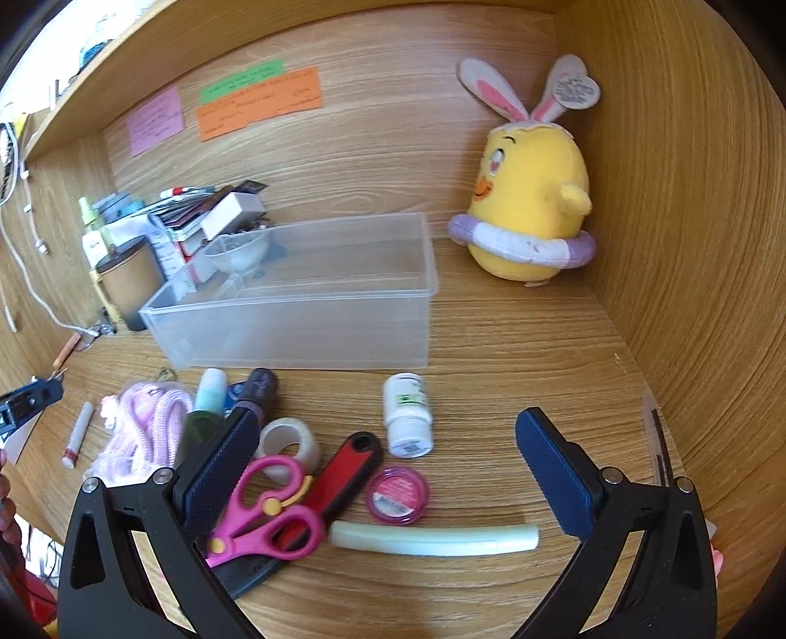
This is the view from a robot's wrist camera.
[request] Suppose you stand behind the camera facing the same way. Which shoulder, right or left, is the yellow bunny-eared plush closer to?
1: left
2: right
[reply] 2
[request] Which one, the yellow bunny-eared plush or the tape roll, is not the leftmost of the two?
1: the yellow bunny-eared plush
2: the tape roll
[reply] 1
